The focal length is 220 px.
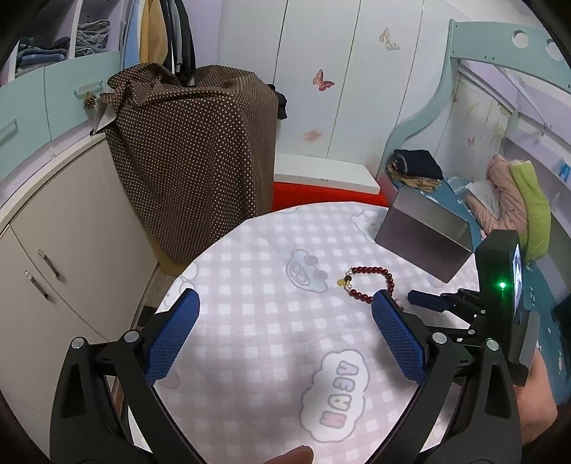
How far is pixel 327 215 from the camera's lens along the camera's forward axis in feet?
1.141

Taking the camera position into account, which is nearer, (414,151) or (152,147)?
(152,147)

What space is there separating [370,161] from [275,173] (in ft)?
2.278

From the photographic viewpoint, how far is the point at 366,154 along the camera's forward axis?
1.323 m

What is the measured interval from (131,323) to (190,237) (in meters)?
0.472

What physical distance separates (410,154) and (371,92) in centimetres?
44.4

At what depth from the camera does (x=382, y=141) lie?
4.104 ft

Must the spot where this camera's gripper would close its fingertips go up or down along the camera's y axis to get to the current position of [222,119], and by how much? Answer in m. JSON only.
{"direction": "up", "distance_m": 0.313}

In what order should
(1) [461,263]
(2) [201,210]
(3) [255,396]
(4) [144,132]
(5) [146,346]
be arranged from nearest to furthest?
(5) [146,346]
(3) [255,396]
(1) [461,263]
(4) [144,132]
(2) [201,210]

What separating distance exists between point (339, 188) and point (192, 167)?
790 millimetres

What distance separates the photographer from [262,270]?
0.255m

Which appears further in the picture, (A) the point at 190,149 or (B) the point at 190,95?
(A) the point at 190,149

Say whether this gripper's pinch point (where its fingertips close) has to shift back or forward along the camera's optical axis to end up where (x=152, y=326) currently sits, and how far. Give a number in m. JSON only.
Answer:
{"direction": "back", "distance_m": 0.060}

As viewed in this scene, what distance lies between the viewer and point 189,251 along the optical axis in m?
0.821

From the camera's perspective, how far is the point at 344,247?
0.978ft

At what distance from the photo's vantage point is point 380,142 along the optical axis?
4.128 ft

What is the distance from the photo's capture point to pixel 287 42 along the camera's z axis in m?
0.874

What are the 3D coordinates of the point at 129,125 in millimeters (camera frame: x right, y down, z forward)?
(-481, -321, 488)

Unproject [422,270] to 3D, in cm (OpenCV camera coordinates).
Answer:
(20.4, 6.2, 27.9)

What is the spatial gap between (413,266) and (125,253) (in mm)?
895

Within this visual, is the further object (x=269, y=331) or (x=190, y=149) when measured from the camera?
(x=190, y=149)

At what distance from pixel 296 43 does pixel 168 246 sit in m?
1.222

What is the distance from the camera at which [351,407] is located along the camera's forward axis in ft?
0.467

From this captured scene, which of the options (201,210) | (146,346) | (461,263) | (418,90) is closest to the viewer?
(146,346)

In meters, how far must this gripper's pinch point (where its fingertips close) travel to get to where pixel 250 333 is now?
0.097

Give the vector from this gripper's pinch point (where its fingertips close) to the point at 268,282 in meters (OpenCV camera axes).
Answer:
(-0.019, 0.025, 0.112)

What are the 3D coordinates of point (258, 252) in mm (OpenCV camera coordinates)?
(-34, 28, 275)
